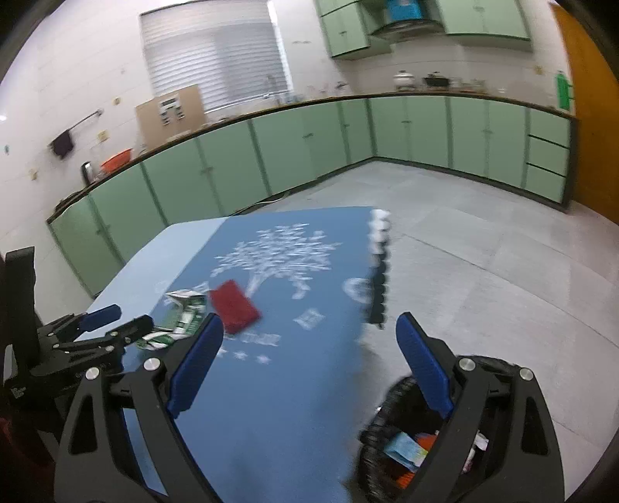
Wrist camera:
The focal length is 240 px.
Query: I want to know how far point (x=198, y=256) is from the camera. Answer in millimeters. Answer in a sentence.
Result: The z-distance from the camera to point (x=198, y=256) is 415 mm.
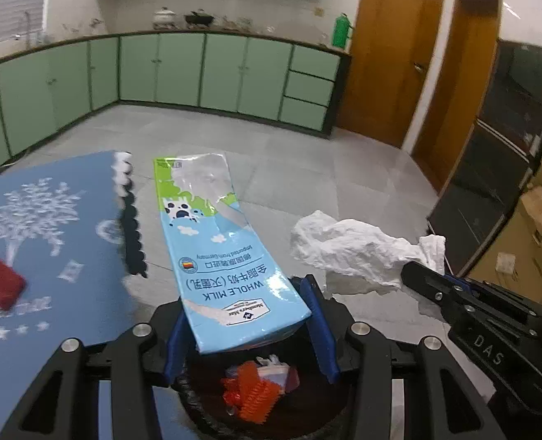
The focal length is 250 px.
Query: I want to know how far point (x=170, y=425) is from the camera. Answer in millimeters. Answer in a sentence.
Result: The z-distance from the camera to point (x=170, y=425) is 129 mm.
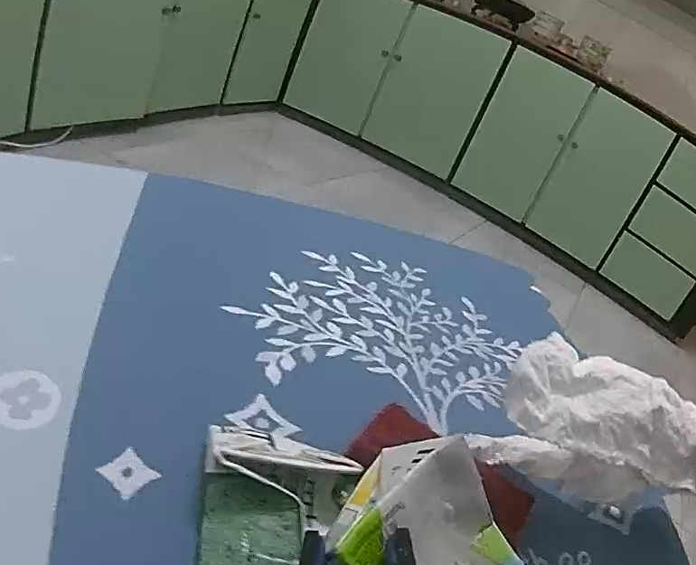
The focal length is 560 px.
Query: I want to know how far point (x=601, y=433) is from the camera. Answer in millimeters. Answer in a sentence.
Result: The z-distance from the camera to point (x=601, y=433) is 184 mm.
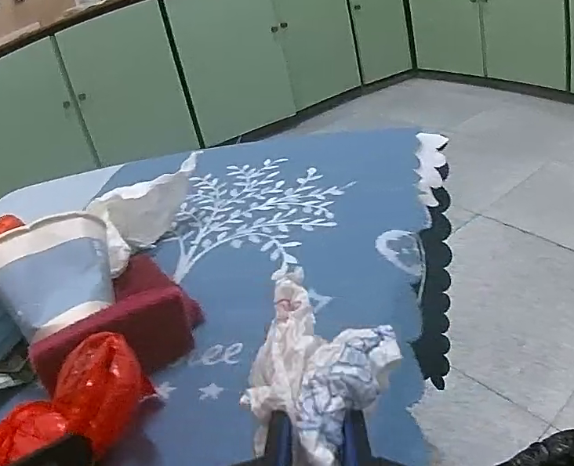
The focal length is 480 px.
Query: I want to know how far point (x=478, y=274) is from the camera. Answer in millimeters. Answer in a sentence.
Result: The z-distance from the camera to point (x=478, y=274) is 1006 mm.
